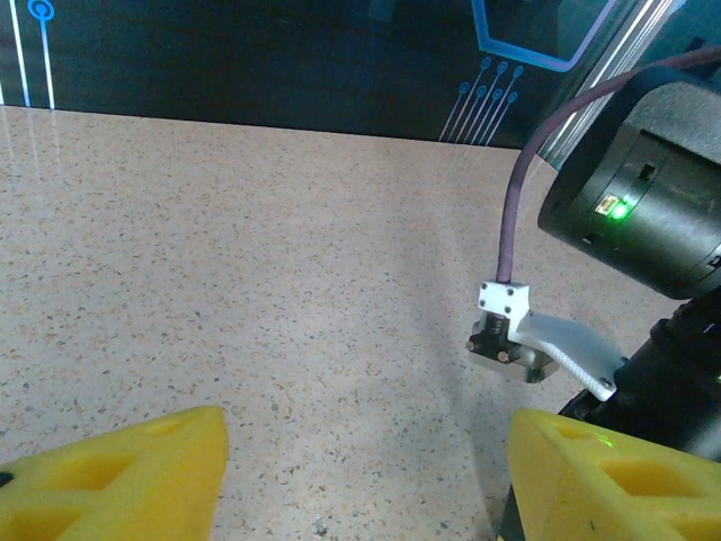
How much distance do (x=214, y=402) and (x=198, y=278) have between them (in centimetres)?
10.0

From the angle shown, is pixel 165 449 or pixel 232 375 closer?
pixel 165 449

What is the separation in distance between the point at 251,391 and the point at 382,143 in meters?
0.425

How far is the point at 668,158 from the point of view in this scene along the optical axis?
5.60 inches

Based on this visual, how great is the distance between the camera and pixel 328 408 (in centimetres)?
27.8

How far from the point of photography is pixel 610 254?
6.27 inches

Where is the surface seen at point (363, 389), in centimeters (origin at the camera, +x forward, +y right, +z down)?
(29.7, 0.2, 8.1)

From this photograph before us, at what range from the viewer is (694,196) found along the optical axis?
141 millimetres

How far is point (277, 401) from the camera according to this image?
10.59 inches

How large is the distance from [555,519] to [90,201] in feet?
1.225

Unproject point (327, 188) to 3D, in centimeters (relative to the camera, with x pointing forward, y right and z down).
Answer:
(46.9, -3.5, -8.6)

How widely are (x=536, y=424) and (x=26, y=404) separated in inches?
9.84

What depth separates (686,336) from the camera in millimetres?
174

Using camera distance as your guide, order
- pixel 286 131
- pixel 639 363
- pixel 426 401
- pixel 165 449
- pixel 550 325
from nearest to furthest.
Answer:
pixel 165 449 → pixel 639 363 → pixel 550 325 → pixel 426 401 → pixel 286 131

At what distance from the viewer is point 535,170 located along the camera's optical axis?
29.18 inches

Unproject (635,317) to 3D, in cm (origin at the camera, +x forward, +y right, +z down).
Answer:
(49.4, 31.3, 5.4)

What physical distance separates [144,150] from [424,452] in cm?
35.8

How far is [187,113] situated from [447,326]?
356 millimetres

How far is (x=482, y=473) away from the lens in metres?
0.280

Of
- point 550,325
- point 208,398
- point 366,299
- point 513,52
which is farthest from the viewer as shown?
point 513,52

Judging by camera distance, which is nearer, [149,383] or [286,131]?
[149,383]

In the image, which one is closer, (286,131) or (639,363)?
(639,363)

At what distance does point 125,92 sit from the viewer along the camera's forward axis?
43.2cm
